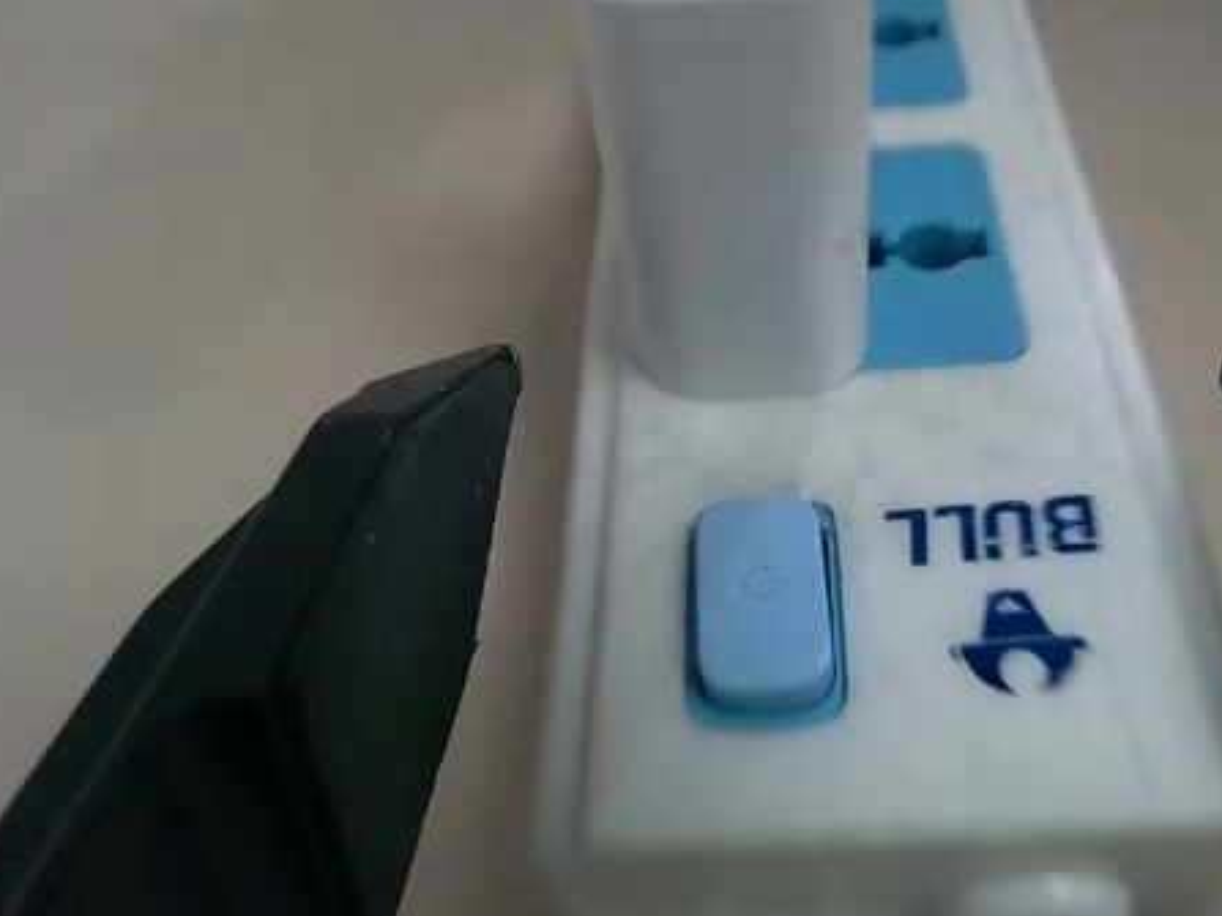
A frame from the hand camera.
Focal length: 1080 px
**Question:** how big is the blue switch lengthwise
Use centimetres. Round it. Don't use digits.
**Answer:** Two centimetres

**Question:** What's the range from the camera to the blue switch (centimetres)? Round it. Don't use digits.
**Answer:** Nine centimetres

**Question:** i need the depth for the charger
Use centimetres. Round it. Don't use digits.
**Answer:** Eight centimetres

